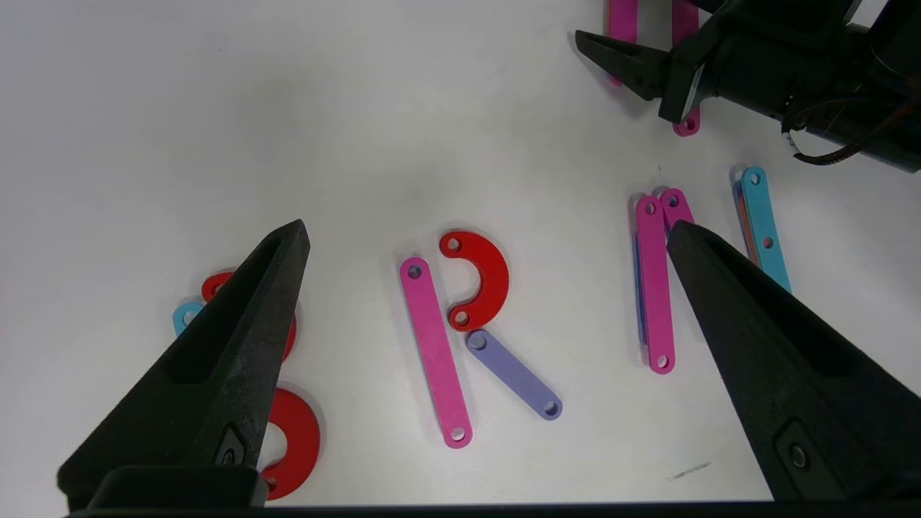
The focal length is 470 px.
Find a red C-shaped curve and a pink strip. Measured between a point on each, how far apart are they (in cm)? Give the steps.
Red C-shaped curve: at (465, 245), depth ~ 31.8 cm
Pink strip: at (417, 283), depth ~ 30.6 cm
Gap across the image ~ 4.0 cm
Depth gap = 31.8 - 30.6 = 1.2 cm
Straight-line distance = sqrt(gap across the image**2 + depth gap**2) = sqrt(4.0**2 + 1.2**2) = 4.2 cm
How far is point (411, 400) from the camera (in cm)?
31.6
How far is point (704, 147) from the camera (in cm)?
35.6
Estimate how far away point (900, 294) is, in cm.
38.5
